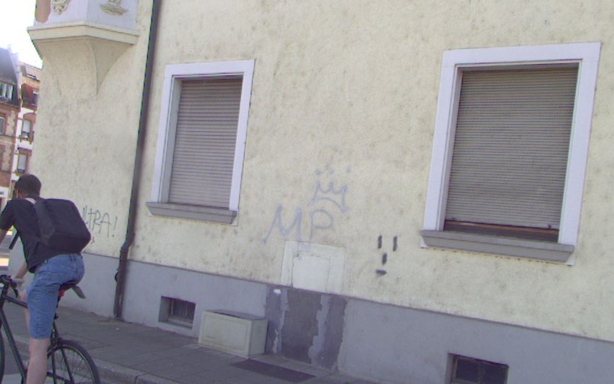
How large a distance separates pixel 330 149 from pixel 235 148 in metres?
1.41

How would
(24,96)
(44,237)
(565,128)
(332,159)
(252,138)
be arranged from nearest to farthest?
(44,237), (565,128), (332,159), (252,138), (24,96)

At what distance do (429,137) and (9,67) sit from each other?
232 feet

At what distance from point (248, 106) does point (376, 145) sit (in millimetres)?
1883

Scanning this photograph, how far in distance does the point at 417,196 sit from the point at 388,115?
0.97 m

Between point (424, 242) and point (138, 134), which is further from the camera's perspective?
point (138, 134)

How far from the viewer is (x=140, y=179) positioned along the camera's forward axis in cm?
895

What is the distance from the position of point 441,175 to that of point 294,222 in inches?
73.1

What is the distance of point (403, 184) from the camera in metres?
7.12

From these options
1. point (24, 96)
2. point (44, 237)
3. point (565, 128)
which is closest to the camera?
point (44, 237)

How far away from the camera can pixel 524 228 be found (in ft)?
21.7

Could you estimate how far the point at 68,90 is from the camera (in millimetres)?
9902

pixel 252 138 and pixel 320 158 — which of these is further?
pixel 252 138

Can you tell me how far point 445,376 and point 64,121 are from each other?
6984mm

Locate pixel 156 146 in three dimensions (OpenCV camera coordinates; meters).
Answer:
(-2.16, -0.62, 8.91)

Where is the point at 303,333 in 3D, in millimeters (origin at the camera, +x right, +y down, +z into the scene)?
(-46, 1626, 7365)

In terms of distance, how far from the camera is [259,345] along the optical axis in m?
7.39

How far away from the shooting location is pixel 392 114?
7.22 m

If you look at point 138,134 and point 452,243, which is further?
point 138,134

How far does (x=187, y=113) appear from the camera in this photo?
892cm

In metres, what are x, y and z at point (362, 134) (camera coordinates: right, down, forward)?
(0.64, -0.64, 7.39)

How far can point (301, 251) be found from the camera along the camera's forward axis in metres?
7.61

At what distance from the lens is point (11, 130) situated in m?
64.9
